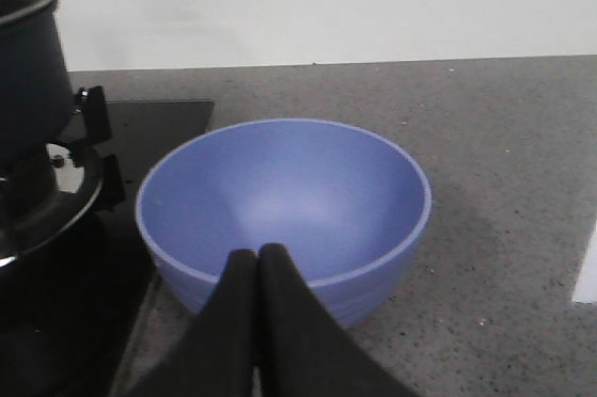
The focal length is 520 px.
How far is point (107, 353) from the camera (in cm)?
27.1
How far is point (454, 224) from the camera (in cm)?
34.8
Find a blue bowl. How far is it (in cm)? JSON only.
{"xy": [327, 189], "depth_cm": 33.7}
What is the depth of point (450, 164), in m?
0.411
